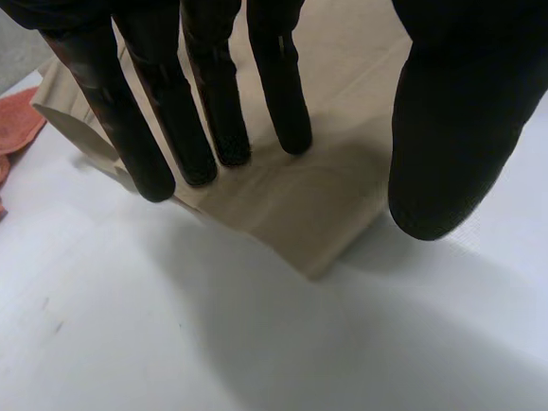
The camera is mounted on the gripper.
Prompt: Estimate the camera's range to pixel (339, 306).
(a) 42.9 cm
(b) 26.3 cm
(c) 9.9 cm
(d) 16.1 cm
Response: (d) 16.1 cm

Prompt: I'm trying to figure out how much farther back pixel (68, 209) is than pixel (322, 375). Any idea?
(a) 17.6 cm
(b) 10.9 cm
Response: (b) 10.9 cm

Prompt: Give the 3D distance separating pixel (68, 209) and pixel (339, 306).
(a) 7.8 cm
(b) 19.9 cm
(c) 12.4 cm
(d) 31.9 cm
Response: (b) 19.9 cm

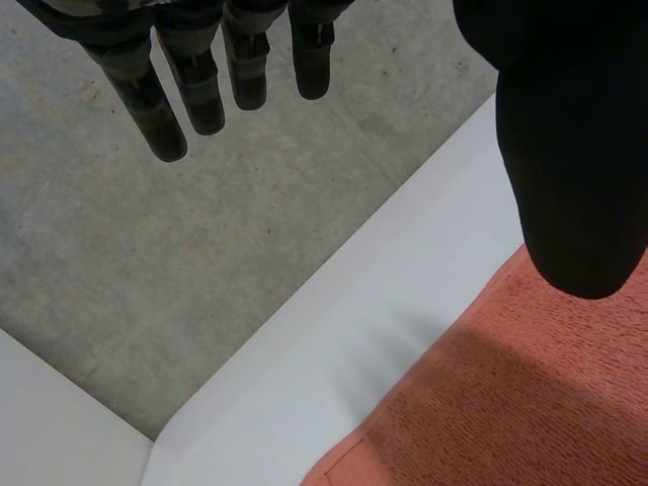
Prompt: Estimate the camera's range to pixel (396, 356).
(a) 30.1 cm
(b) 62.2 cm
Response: (a) 30.1 cm

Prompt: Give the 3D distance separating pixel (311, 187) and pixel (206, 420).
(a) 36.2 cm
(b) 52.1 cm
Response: (a) 36.2 cm

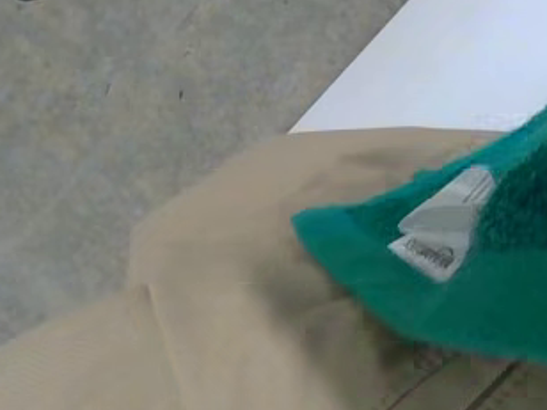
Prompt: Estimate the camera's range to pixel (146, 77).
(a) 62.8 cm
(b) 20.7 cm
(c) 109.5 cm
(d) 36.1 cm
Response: (a) 62.8 cm

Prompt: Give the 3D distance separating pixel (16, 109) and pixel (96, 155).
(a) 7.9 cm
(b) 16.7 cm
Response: (a) 7.9 cm

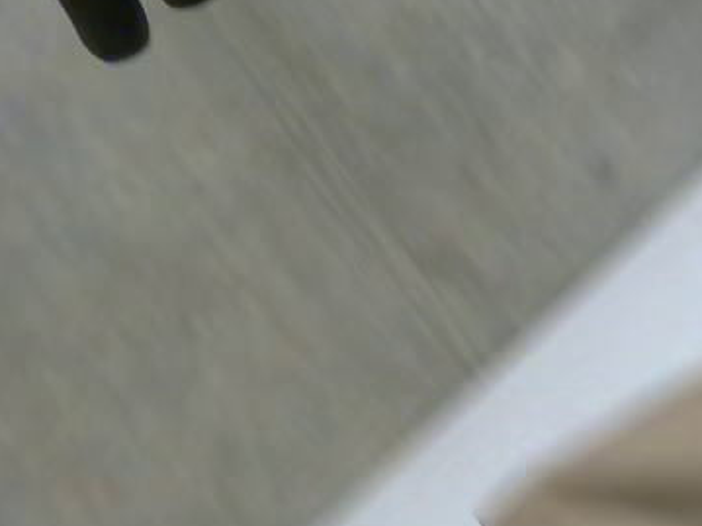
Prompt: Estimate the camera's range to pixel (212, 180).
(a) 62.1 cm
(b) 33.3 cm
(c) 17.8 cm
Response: (a) 62.1 cm

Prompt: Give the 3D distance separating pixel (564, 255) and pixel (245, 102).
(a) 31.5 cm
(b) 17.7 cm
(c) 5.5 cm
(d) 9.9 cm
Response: (a) 31.5 cm

